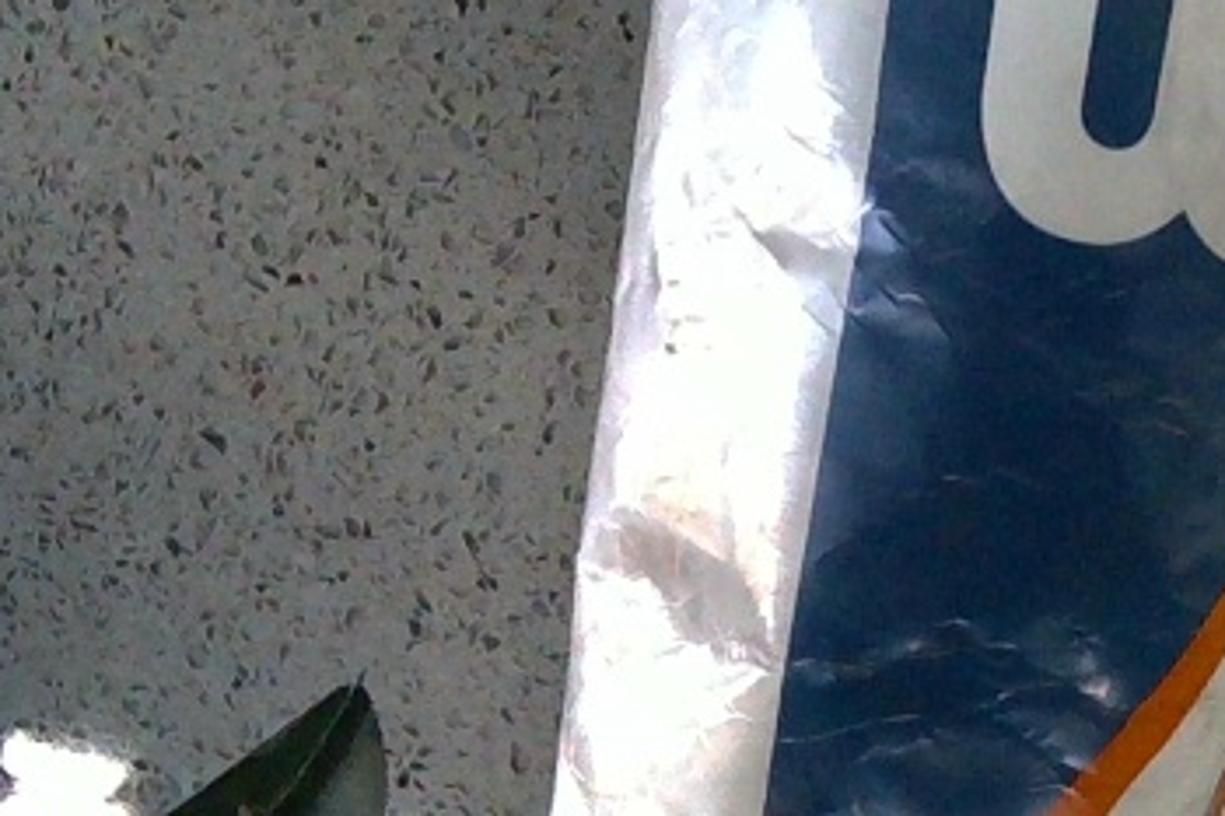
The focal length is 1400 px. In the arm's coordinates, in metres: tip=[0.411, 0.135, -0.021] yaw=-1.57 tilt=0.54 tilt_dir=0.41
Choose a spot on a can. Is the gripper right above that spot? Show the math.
Can: pixel (1034, 446)
Where the gripper would land: (934, 733)
Offset right in the picture ≈ 0.007 m
Offset up in the picture ≈ 0.021 m
Picture right, in the arm's axes = (cos(yaw), sin(yaw)) = (cos(-1.57), sin(-1.57)) = (0.001, -1.000)
Picture up, in the arm's axes = (-sin(yaw), cos(yaw)) = (1.000, 0.001)
Move = offset right * picture right + offset up * picture up = 0.007 * (0.001, -1.000) + 0.021 * (1.000, 0.001) = (0.021, -0.007) m
Goal = tip + move = (0.411, 0.135) + (0.021, -0.007) = (0.432, 0.128) m
Distance to move = sqrt(0.021^2 + (-0.007)^2) = 0.022 m
Lined up (within 0.02 m)? 0.022 >= 0.02, so no
